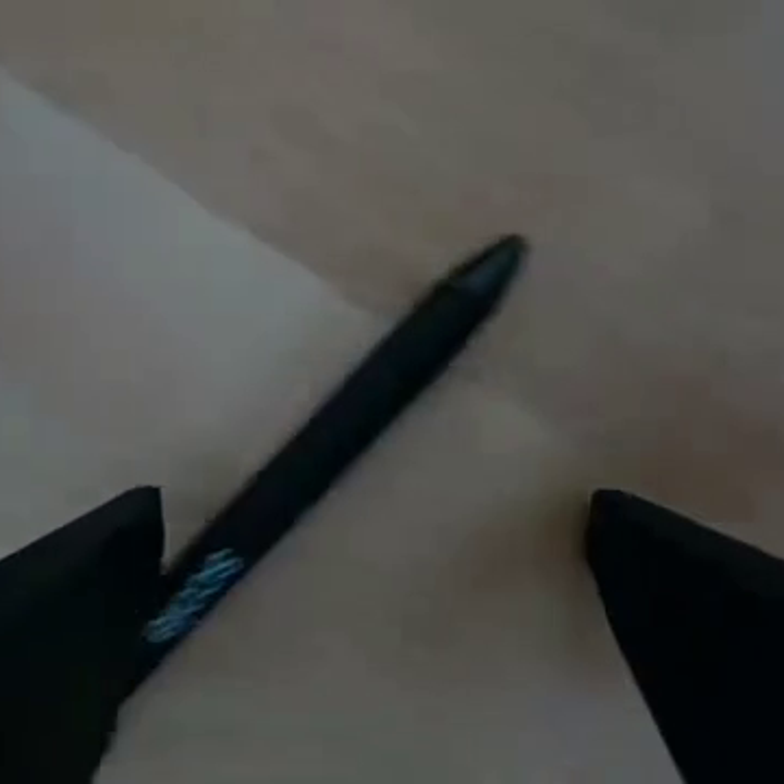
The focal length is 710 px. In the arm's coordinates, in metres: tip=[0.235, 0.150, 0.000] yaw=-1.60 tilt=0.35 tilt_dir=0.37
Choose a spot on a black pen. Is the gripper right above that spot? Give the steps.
Black pen: at (343, 436)
Where the gripper would land: (386, 510)
Error right in the image ≈ -0.006 m
Error up in the image ≈ 0.012 m
Image right, in the arm's axes = (cos(yaw), sin(yaw)) = (cos(-1.60), sin(-1.60)) = (-0.029, -1.000)
Image up, in the arm's axes = (-sin(yaw), cos(yaw)) = (1.000, -0.029)
Move = error right × image right + error up × image up = -0.006 × (-0.029, -1.000) + 0.012 × (1.000, -0.029) = (0.012, 0.006) m
Target = tip + move = (0.235, 0.150) + (0.012, 0.006) = (0.247, 0.156) m
Distance to move = √(0.012² + 0.006²) = 0.013 m
Lined up (within 0.02 m)? 0.013 < 0.02, so yes
